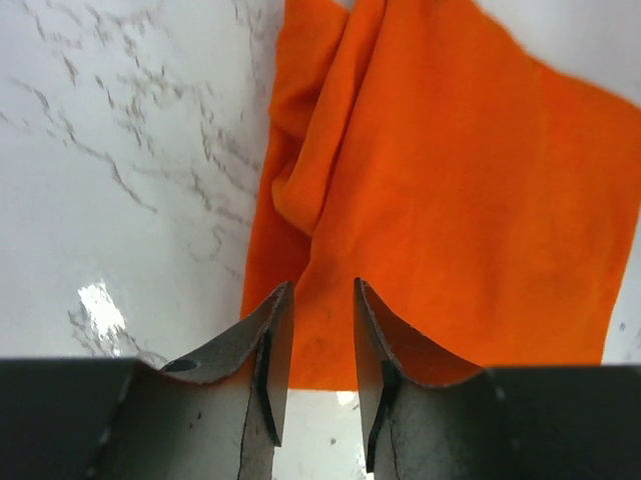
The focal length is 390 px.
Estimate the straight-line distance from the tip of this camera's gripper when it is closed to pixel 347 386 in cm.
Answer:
6.1

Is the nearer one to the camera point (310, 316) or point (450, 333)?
point (310, 316)

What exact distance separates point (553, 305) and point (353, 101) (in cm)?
17.1

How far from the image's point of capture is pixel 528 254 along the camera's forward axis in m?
0.225

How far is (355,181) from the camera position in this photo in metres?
0.176

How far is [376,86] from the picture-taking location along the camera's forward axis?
183 mm

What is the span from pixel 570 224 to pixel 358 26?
0.176 metres

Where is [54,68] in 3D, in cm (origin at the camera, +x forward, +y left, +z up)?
(15.1, 10.6, 6.8)

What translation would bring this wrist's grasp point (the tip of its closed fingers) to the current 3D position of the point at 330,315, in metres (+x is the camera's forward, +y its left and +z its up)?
(0.025, -0.003, -0.014)

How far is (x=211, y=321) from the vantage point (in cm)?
18.6

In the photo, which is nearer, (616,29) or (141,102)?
(141,102)

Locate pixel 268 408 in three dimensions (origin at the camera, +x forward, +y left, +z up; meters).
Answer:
(0.093, 0.014, -0.040)

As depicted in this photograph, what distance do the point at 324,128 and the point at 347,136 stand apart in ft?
0.041

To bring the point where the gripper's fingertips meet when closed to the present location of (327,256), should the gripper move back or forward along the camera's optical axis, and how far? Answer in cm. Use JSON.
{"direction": "forward", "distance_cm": 2.2}

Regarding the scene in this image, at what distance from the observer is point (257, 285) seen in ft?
0.601

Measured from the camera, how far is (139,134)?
0.165m

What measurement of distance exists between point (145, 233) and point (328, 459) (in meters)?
0.157

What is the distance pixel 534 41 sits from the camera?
0.782 feet

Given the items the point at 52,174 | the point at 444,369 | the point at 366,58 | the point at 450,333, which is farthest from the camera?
the point at 450,333

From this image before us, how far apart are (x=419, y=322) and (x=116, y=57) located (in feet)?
0.600

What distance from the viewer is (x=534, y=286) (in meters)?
0.228

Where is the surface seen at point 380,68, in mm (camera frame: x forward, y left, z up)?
(184, -25, 82)

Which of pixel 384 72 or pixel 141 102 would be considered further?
pixel 384 72

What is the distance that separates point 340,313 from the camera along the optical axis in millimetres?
176

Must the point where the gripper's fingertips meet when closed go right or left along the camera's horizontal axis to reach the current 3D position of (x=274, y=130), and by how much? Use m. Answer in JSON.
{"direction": "left", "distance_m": 0.022}

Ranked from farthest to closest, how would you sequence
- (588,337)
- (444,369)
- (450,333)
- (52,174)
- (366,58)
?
(588,337) > (450,333) > (366,58) > (52,174) > (444,369)
